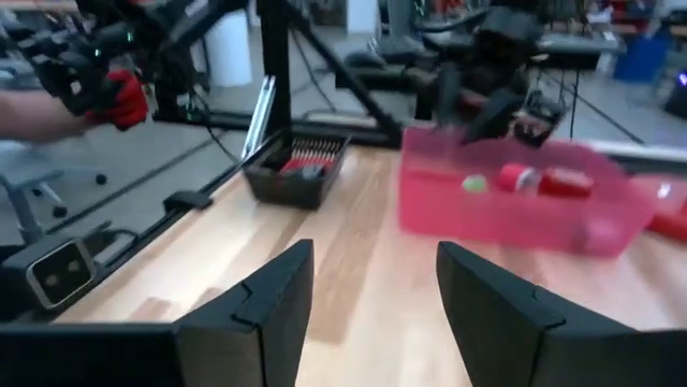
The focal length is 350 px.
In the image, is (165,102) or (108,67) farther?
(165,102)

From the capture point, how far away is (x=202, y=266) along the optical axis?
13.35 inches

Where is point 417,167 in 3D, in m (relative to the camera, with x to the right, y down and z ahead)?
(0.118, -0.045, 0.553)

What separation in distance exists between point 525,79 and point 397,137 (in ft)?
0.81

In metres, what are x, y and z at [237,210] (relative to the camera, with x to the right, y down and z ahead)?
(-0.131, 0.018, 0.432)

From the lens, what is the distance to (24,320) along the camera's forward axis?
10.63 inches

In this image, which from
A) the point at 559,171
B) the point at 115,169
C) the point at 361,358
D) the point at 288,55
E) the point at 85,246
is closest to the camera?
the point at 361,358

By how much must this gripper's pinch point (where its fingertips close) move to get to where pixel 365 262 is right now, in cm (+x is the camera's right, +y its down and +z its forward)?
(1.2, 4.9, 24.0)

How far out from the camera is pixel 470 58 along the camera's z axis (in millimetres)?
390

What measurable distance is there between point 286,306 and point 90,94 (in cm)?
51.2

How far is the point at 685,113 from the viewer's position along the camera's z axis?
4.03m

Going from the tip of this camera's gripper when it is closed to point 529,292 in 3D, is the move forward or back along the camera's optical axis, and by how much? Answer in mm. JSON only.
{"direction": "back", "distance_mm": 39}

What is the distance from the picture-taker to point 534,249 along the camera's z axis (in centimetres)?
37.4

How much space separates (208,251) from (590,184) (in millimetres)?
447

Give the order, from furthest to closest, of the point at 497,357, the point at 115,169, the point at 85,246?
1. the point at 115,169
2. the point at 85,246
3. the point at 497,357

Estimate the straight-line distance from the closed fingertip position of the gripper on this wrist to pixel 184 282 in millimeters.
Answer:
270

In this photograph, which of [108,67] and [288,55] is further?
[288,55]

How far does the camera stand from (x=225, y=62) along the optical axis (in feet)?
12.59

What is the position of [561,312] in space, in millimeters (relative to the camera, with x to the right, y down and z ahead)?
(39, 21, 62)

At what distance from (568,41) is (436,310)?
938 mm

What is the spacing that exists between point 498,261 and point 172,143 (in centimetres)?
294.9

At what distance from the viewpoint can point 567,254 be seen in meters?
0.37

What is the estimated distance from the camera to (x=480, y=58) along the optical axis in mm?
388

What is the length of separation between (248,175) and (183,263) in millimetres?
129

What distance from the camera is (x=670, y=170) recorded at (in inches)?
20.81

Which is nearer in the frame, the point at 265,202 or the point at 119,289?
the point at 119,289

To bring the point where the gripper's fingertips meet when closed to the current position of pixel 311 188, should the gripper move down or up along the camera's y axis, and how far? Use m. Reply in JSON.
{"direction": "up", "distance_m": 0.027}
